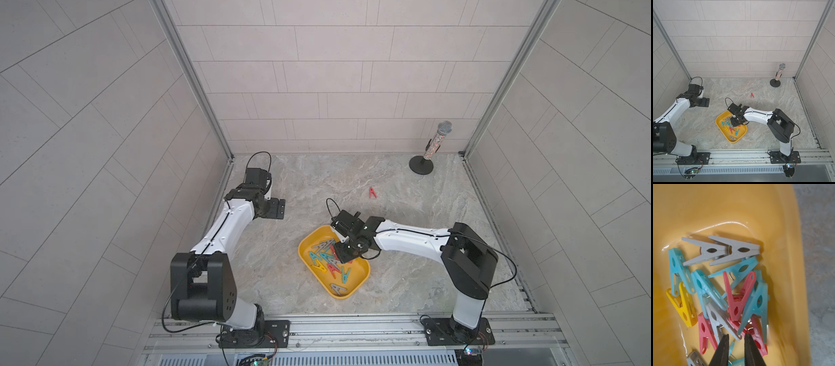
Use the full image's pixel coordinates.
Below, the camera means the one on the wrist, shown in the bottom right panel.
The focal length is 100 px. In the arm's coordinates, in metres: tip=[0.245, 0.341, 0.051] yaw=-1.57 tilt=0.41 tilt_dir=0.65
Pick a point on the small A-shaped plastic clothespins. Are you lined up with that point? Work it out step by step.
Small A-shaped plastic clothespins: at (737, 300)
Spot straight below the gripper: (739, 333)
Error right in the picture ≈ -0.004 m
Error up in the picture ≈ 0.030 m
Picture right, in the arm's axes = (cos(yaw), sin(yaw)) = (cos(-1.57), sin(-1.57)) = (0.001, -1.000)
Picture up, in the arm's axes = (-sin(yaw), cos(yaw)) = (1.000, 0.001)
Move = error right × picture right + error up × picture up = -0.004 × (0.001, -1.000) + 0.030 × (1.000, 0.001) = (0.030, 0.004) m
Target = tip + move = (0.245, 0.341) + (0.030, 0.004) = (0.275, 0.345) m
Length of the move = √(0.030² + 0.004²) = 0.030 m
Lined up (within 0.02 m)? 0.030 ≥ 0.02, so no
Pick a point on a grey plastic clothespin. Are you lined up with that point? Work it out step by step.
Grey plastic clothespin: at (720, 323)
Spot straight below the gripper: (739, 333)
Error right in the picture ≈ -0.025 m
Error up in the picture ≈ 0.001 m
Picture right, in the arm's axes = (cos(yaw), sin(yaw)) = (cos(-1.57), sin(-1.57)) = (0.001, -1.000)
Picture up, in the arm's axes = (-sin(yaw), cos(yaw)) = (1.000, 0.001)
Move = error right × picture right + error up × picture up = -0.025 × (0.001, -1.000) + 0.001 × (1.000, 0.001) = (0.001, 0.025) m
Target = tip + move = (0.245, 0.341) + (0.001, 0.025) = (0.246, 0.366) m
Length of the move = √(0.001² + 0.025²) = 0.025 m
Lined up (within 0.02 m)? 0.025 ≥ 0.02, so no
